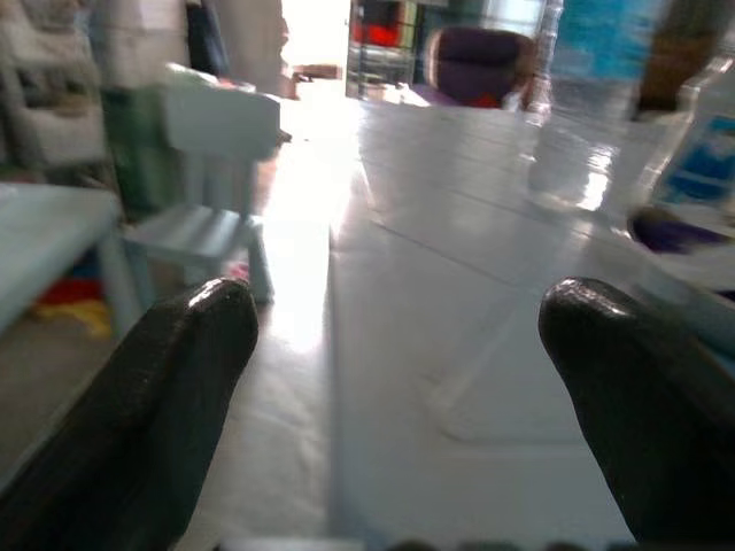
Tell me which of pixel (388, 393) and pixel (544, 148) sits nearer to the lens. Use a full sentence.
Looking at pixel (388, 393) and pixel (544, 148), the camera sits closer to pixel (388, 393).
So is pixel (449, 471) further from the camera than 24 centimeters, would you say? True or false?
False.
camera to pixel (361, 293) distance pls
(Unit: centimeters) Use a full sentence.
In camera coordinates, pixel (361, 293) has a depth of 22.0 centimeters.
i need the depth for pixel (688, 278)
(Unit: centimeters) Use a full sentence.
Judging by eye, pixel (688, 278) is 20.8 centimeters from the camera.
